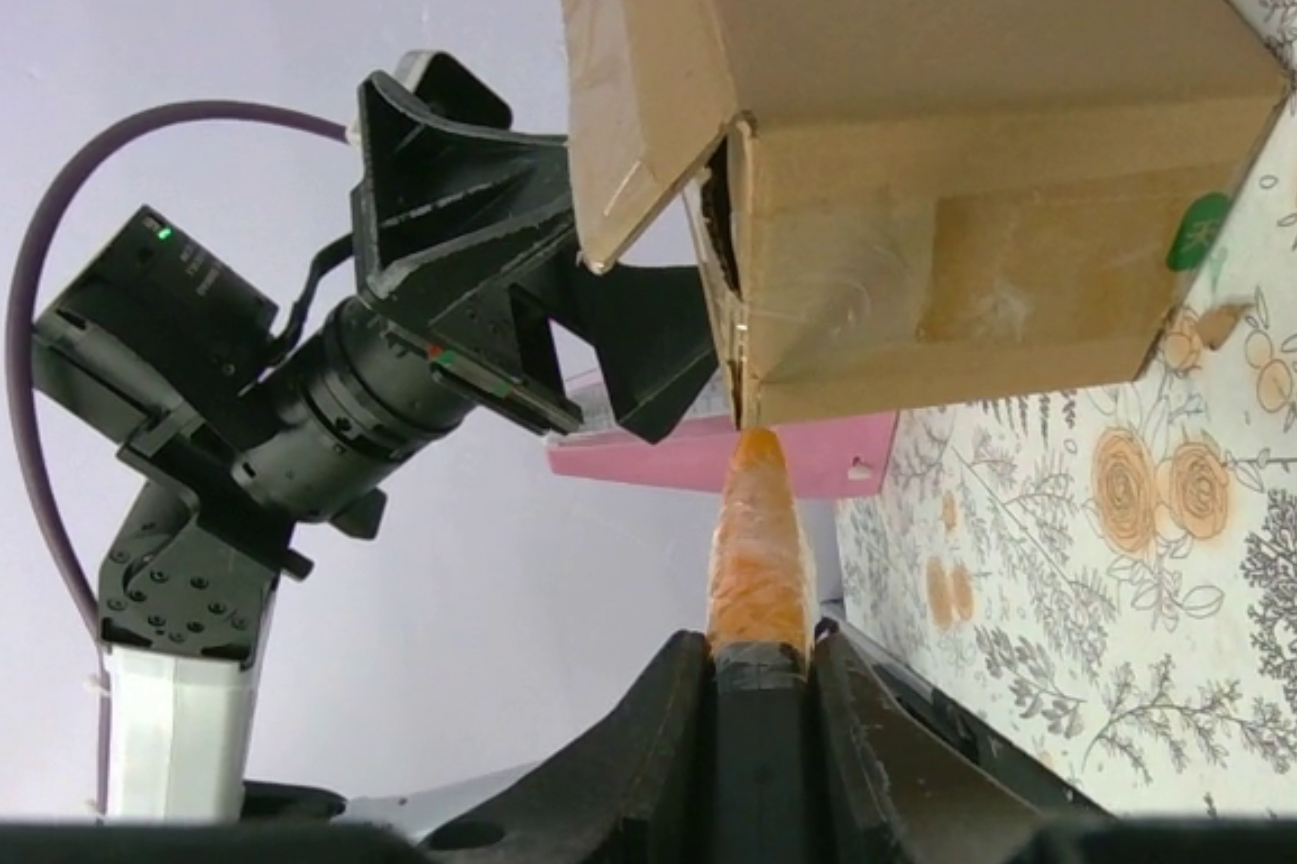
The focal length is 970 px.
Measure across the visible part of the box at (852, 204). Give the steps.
True size ≈ 14.8 cm
Endpoints: (575, 204), (1226, 204)
Apparent size = 1226 - 575 = 651 px
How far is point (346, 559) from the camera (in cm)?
81.7
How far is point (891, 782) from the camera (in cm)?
8.7
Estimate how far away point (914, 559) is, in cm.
54.5
